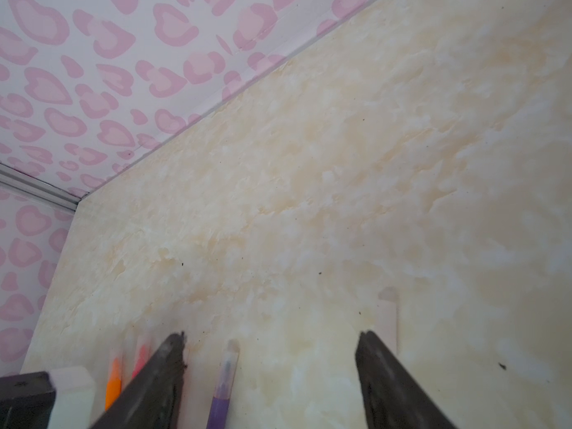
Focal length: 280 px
Tell me whether the jaws would still fall short of the orange pen seen at (114,372) once pushed 110 millimeters along their axis.
Yes

how do i move the hand so it points straight at the purple pen seen at (216,420), left/right and up/down
A rough figure will do.
44 millimeters left and 195 millimeters down in the gripper frame.

In the direction the gripper is pointing, how far off is the purple pen seen at (216,420)? A rough figure will do.
It's 73 millimeters.

Along the gripper's own up/down axis, how far is the orange pen seen at (114,372) from the gripper's pointing line? A rough figure will do.
Offset is 262 millimeters down.

